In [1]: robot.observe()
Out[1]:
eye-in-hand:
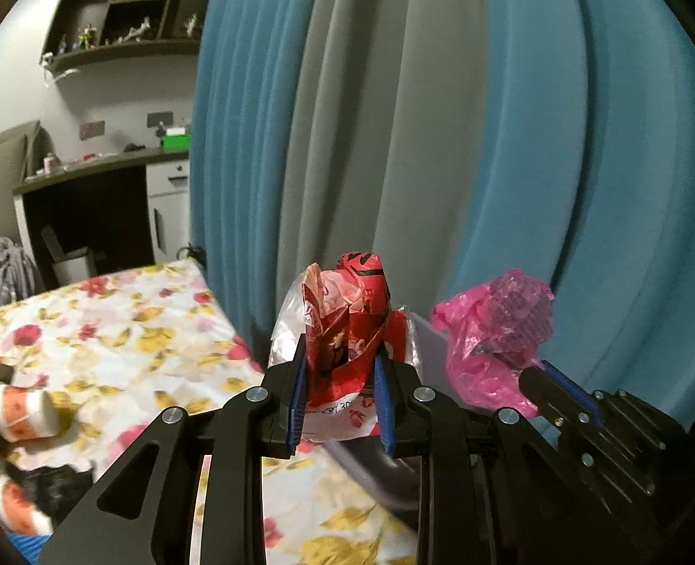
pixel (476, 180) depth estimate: 31.9 centimeters
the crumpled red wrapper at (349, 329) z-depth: 10.4 centimeters
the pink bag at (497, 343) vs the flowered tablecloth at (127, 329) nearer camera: the pink bag
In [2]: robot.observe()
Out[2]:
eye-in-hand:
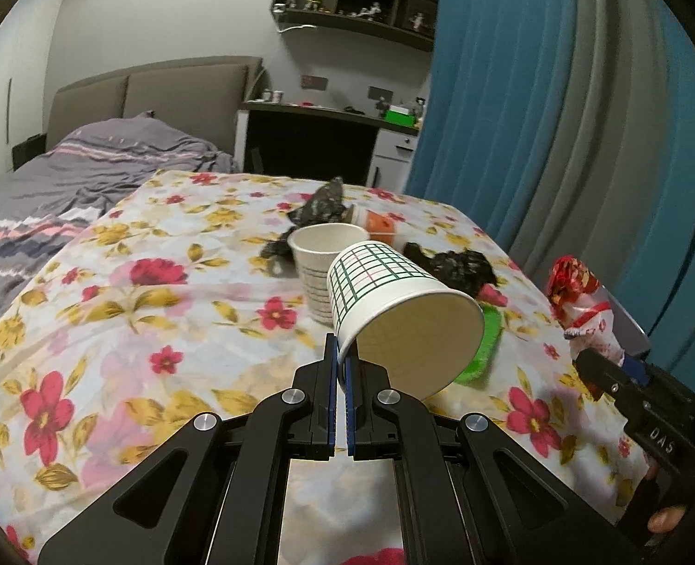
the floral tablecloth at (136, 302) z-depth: 22.3 centimeters
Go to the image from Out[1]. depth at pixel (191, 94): 126.0 centimeters
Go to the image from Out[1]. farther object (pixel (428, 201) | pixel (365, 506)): pixel (428, 201)
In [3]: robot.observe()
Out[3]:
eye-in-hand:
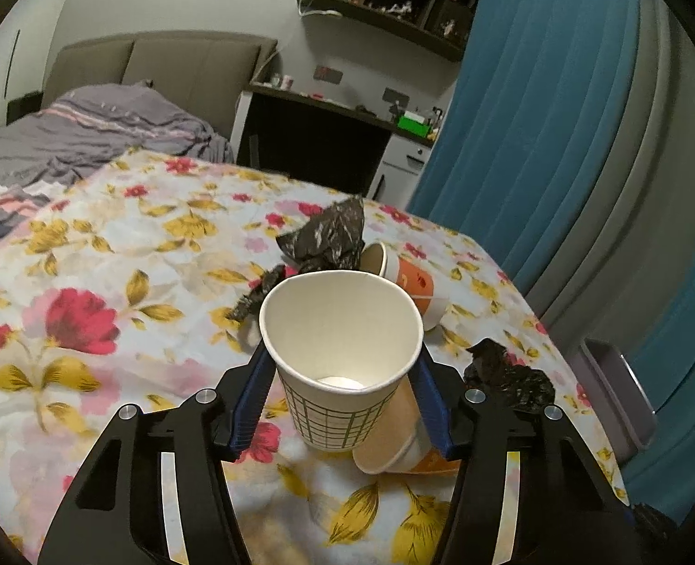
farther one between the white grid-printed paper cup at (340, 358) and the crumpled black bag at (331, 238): the crumpled black bag
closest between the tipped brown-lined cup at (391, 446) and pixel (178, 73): the tipped brown-lined cup at (391, 446)
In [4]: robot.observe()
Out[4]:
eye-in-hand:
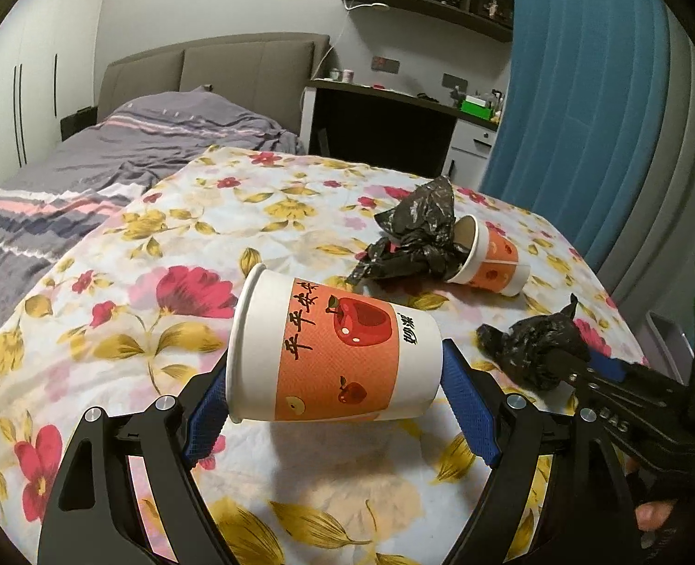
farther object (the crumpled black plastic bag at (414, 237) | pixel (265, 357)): the crumpled black plastic bag at (414, 237)
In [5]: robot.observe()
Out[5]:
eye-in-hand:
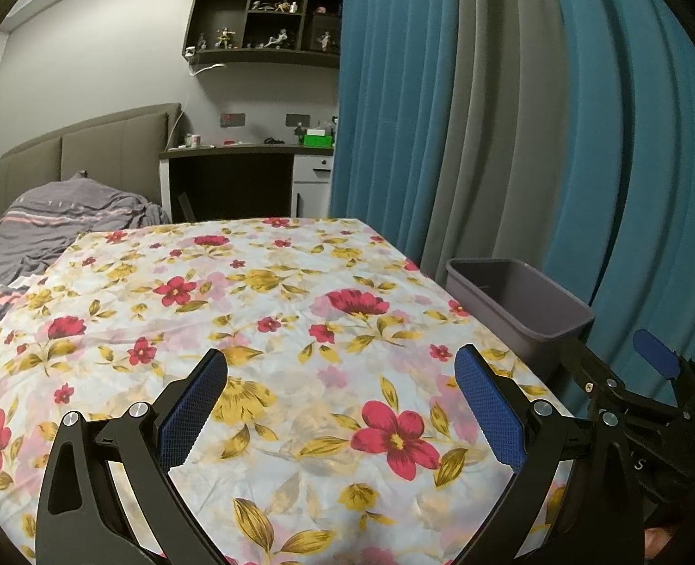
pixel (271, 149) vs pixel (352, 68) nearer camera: pixel (352, 68)
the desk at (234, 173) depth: 144.5 centimeters
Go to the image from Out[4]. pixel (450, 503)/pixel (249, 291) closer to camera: pixel (249, 291)
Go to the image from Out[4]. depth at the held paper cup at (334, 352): 9.5 centimeters
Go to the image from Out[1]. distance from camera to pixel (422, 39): 24.6 centimeters
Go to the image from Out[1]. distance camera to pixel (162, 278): 44.9 centimeters
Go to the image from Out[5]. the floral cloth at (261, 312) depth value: 35.1 centimeters
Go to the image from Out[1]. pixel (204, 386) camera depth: 28.3 centimeters
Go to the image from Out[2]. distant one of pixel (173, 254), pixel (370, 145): pixel (370, 145)
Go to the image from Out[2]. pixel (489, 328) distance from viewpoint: 26.7 centimeters
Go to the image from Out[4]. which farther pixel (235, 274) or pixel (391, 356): pixel (235, 274)
